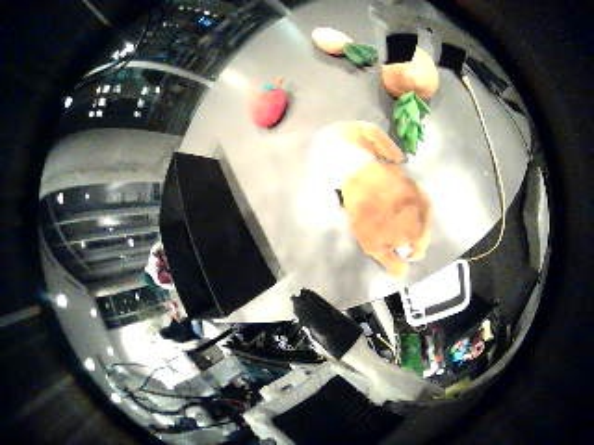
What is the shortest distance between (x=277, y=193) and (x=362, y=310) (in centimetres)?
59.7

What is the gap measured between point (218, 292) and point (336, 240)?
207mm

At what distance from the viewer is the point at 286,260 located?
27.3 centimetres

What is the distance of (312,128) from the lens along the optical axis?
221mm

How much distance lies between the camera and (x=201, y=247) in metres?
0.206

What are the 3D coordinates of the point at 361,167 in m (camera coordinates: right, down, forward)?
(0.067, -0.053, 0.129)

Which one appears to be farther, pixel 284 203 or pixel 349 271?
pixel 284 203

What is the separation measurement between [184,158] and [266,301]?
417 millimetres

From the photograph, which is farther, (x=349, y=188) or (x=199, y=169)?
(x=199, y=169)

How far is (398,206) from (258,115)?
10.60 inches

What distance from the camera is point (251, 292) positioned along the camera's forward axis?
0.759ft

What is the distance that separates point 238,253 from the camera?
26.1 centimetres

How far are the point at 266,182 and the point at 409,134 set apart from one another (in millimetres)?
260

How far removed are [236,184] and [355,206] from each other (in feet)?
0.996

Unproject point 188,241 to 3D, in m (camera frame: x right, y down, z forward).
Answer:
(-0.451, 0.096, 0.498)

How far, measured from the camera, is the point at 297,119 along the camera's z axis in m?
0.233

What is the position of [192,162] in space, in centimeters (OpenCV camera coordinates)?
(-26.1, -14.6, 28.7)

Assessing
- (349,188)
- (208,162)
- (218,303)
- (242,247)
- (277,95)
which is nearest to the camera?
(349,188)

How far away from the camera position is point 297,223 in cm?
25.3

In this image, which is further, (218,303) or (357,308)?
(357,308)

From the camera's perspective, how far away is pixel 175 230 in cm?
47.7

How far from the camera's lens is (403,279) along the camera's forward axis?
0.164 meters

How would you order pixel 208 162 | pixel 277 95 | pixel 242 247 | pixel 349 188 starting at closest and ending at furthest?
pixel 349 188 < pixel 277 95 < pixel 242 247 < pixel 208 162
